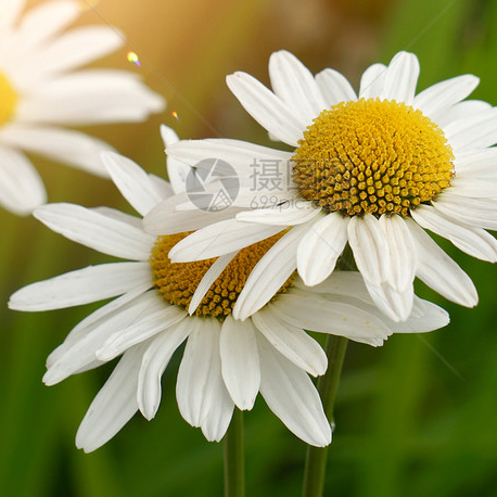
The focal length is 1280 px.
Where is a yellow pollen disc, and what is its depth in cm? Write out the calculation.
Location: (372, 158)
Edge pixels: (292, 161), (453, 155)
Size in the image = sqrt((453 - 292)^2 + (161 - 155)^2) = 161 px
Real size ≈ 2.0 cm
Depth = focal length * real size / size in the image = 1280 * 2.0 / 161 = 15.9 cm
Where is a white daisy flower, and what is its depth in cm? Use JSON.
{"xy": [377, 182], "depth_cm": 15.8}
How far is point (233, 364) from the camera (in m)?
0.153
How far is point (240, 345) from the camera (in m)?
0.155
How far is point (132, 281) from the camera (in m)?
0.164
